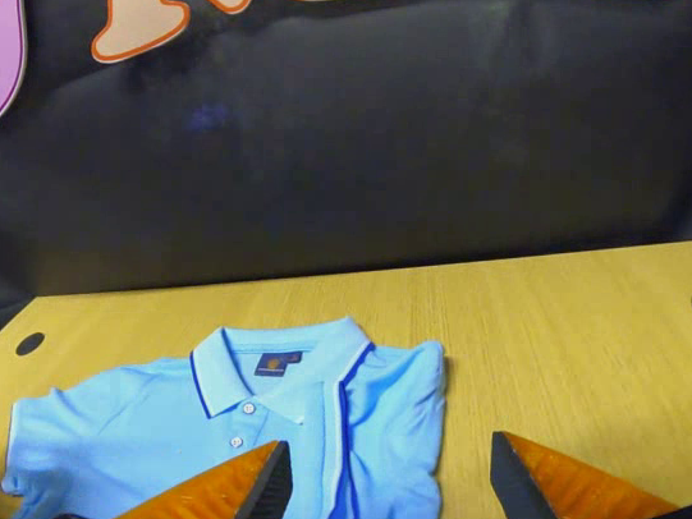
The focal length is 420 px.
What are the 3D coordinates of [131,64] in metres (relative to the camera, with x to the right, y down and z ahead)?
(-0.222, -0.223, 0.328)

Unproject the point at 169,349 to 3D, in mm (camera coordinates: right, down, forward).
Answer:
(-189, 106, 397)

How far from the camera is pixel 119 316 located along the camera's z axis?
0.47 meters

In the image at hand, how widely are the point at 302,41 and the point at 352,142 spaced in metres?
0.12

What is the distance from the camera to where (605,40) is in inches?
11.28

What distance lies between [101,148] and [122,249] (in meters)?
0.15

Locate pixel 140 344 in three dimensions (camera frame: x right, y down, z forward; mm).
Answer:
(-235, 105, 412)

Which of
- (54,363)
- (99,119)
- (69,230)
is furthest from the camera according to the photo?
(69,230)

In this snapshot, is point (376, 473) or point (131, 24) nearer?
point (376, 473)

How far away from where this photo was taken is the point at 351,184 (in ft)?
1.32

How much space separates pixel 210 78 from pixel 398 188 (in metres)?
0.23

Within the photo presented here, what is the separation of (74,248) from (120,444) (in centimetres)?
33.1

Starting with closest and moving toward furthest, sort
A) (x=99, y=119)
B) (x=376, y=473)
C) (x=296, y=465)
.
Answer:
1. (x=376, y=473)
2. (x=296, y=465)
3. (x=99, y=119)

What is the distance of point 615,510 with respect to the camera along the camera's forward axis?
69mm

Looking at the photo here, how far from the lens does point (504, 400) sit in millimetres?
270

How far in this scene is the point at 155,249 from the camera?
466 mm

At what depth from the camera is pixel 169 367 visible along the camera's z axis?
354 millimetres

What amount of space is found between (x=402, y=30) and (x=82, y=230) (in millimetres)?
461

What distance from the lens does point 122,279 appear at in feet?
1.65

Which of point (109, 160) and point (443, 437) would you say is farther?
point (109, 160)

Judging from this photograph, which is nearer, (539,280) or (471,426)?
(471,426)

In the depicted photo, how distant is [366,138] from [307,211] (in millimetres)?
107

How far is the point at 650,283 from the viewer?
0.34m
